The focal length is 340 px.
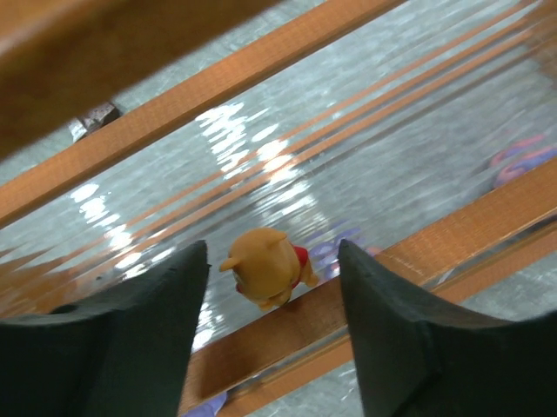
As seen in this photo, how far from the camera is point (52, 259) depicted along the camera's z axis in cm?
34.1

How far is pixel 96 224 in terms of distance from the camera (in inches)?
13.58

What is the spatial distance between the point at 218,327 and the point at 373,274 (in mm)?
235

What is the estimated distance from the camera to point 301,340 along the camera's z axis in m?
0.143

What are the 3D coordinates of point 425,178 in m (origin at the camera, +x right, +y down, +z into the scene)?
(0.125, -0.025, 0.305)

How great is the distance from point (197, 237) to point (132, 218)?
72 millimetres

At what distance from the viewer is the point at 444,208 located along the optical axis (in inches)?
11.67

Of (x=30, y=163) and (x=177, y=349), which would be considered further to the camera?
(x=30, y=163)

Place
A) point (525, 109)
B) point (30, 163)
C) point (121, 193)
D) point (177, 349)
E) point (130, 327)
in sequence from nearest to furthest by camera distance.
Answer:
point (130, 327) → point (177, 349) → point (525, 109) → point (121, 193) → point (30, 163)

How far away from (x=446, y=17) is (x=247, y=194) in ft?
0.865

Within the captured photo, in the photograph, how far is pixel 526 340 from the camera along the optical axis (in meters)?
0.039

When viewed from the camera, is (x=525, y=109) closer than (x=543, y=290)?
No

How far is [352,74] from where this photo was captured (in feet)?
1.109

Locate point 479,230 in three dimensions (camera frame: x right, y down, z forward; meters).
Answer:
(0.081, 0.010, 0.142)

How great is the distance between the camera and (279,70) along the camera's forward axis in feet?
0.575

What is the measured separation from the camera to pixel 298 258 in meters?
0.137

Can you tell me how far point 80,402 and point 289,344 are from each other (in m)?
0.091
